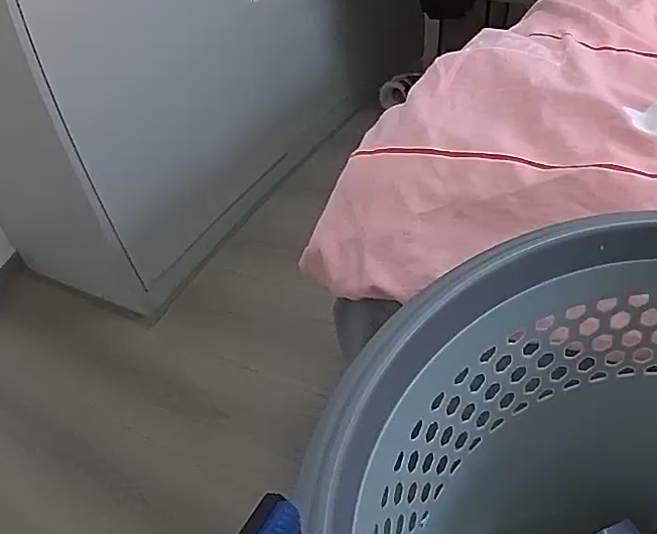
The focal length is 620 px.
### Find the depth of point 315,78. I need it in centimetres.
150cm.

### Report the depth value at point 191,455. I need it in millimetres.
1005mm.

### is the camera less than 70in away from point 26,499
Yes.

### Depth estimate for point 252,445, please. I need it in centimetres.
99cm.

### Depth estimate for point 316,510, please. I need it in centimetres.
16cm.

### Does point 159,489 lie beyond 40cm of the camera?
Yes.

